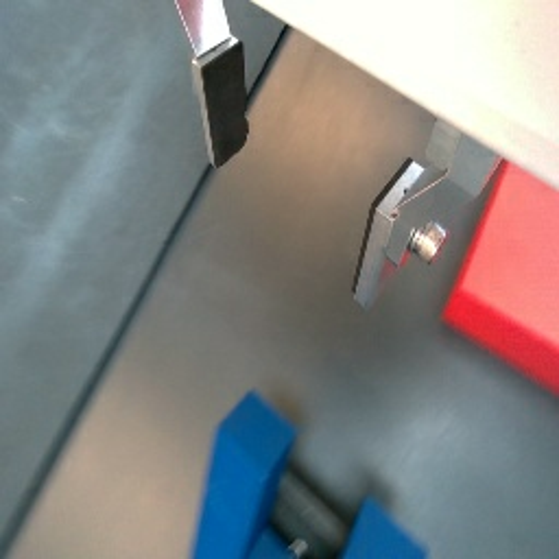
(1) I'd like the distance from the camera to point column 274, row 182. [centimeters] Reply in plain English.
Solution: Point column 274, row 182 lies at roughly 29.9 cm from the camera.
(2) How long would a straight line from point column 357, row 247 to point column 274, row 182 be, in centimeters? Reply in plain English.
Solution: A string stretched from point column 357, row 247 to point column 274, row 182 would measure 8.6 cm.
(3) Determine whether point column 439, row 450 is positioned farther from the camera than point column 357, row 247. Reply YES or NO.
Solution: NO
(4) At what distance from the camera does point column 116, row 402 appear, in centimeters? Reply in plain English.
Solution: The distance between the lens and point column 116, row 402 is 28.3 cm.
